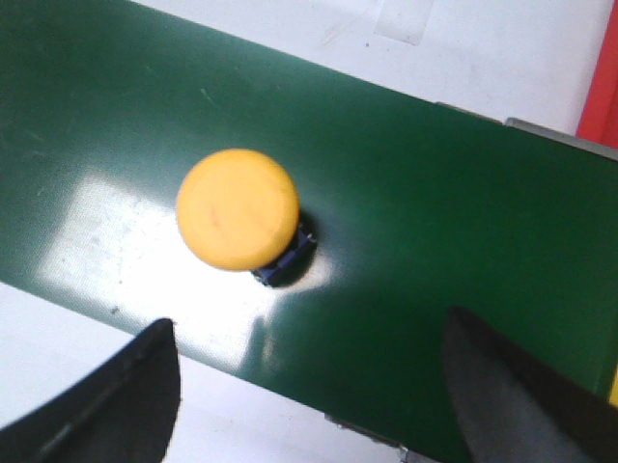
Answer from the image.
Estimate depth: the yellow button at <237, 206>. 5.7 in
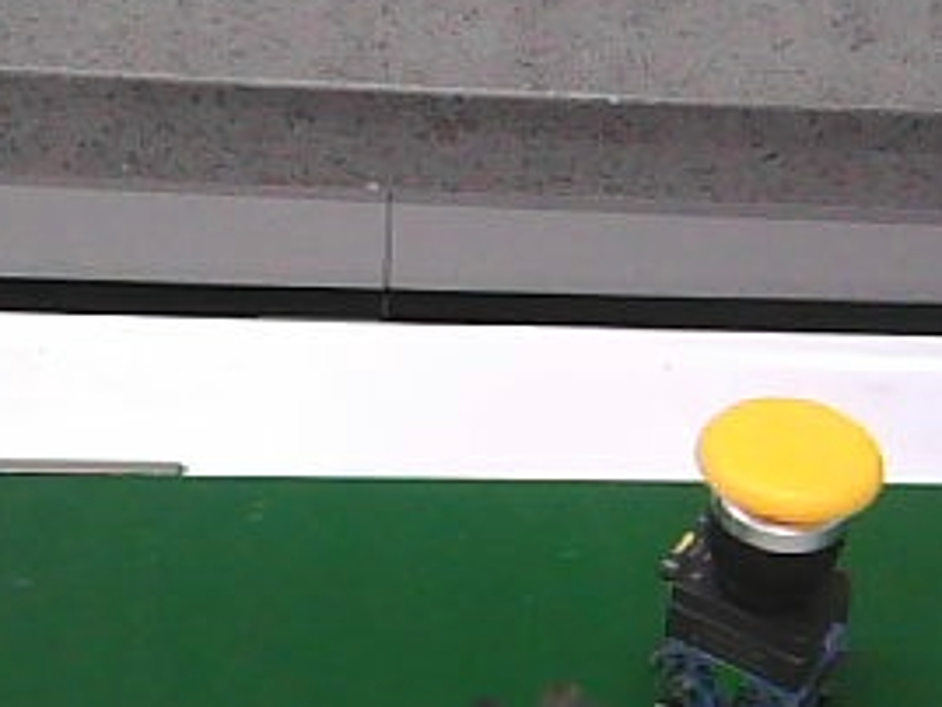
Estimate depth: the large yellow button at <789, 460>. 13.6 in
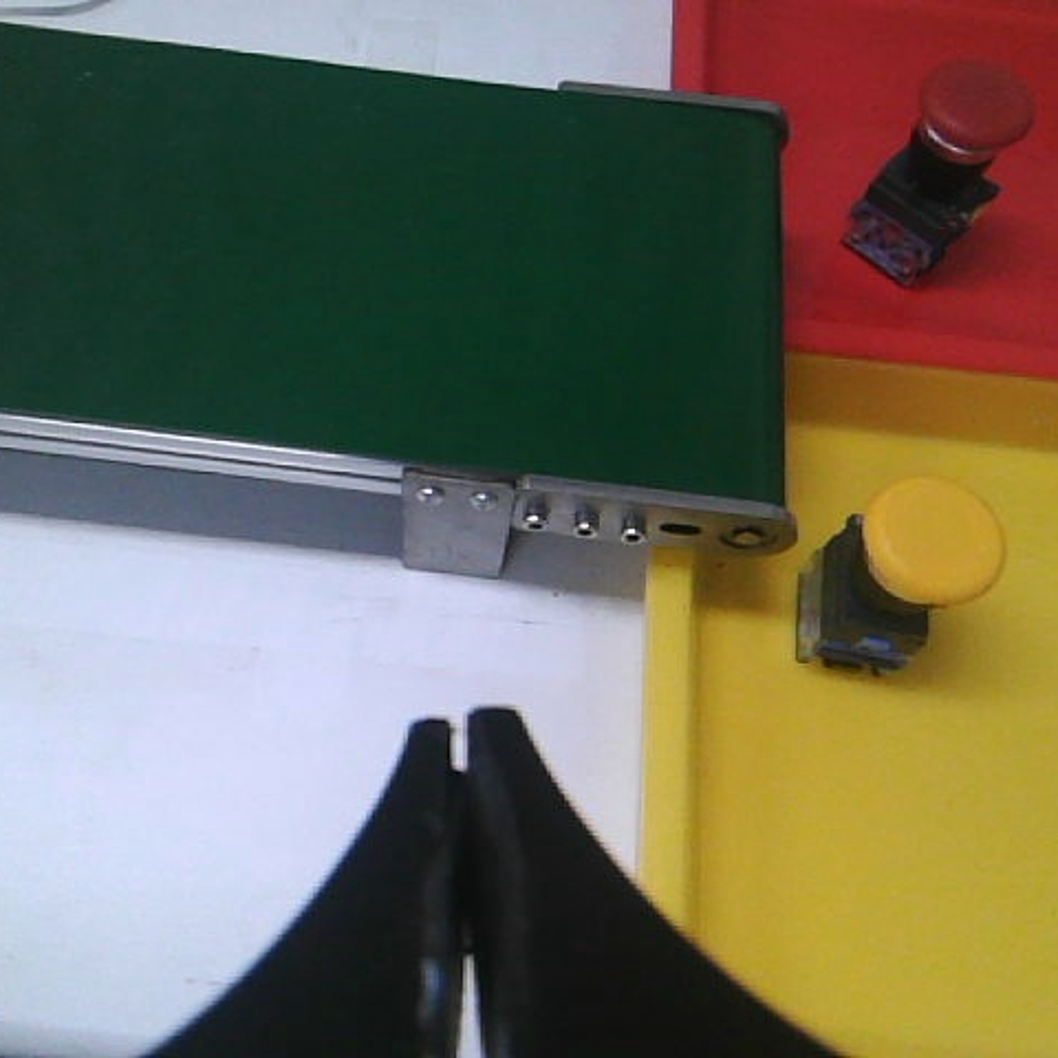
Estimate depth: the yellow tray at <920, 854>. 13.1 in
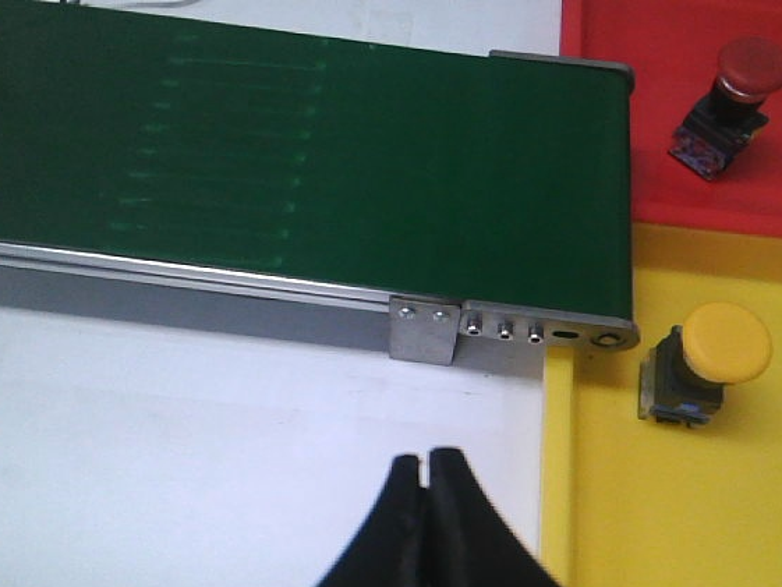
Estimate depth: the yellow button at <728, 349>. 11.6 in
